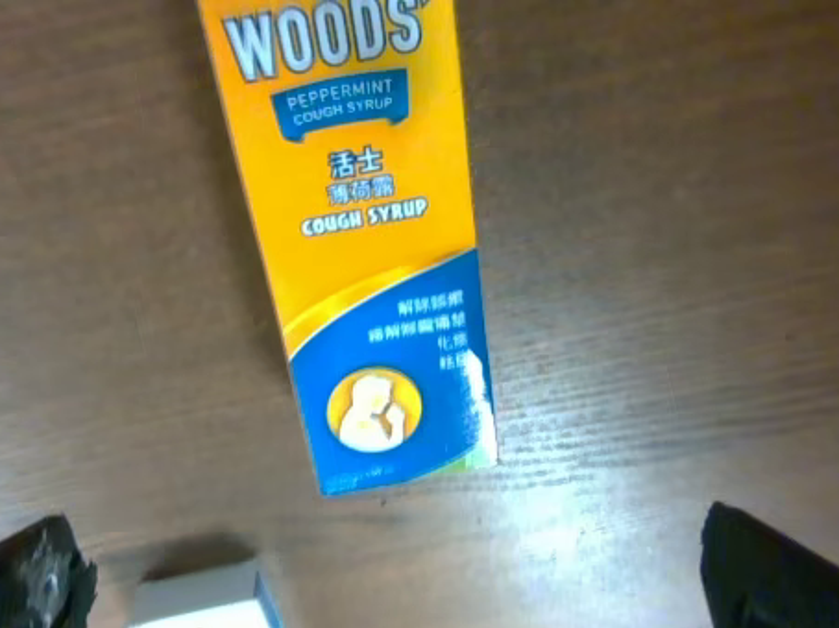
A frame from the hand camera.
Q: What is the remaining forward travel for the fingers to reach the box at (x=337, y=67)? I need it in metres.
A: 0.078 metres
Q: Compute the up-down displacement of the box at (x=337, y=67) from the gripper's pointing axis in the gripper frame. I need it in metres.
A: up: 0.069 metres
Q: How far left or right of the fingertips is the box at (x=337, y=67)? I need it in metres.
A: left: 0.007 metres
